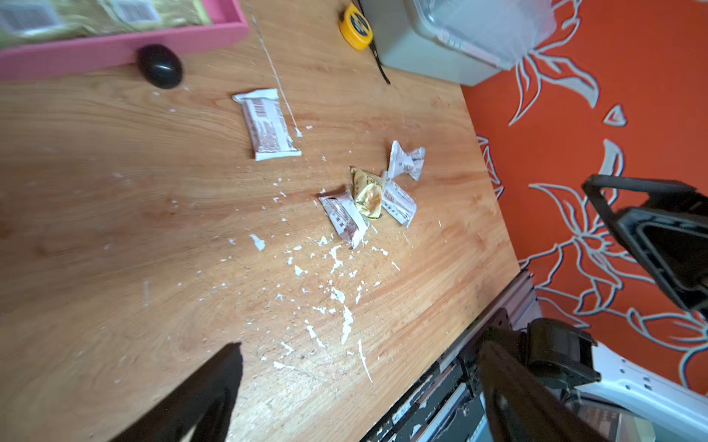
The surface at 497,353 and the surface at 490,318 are 49.4 cm apart.
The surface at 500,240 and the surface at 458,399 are 37.2 cm apart.
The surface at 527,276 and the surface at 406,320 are 49.1 cm apart.
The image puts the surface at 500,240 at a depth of 62.0 cm.
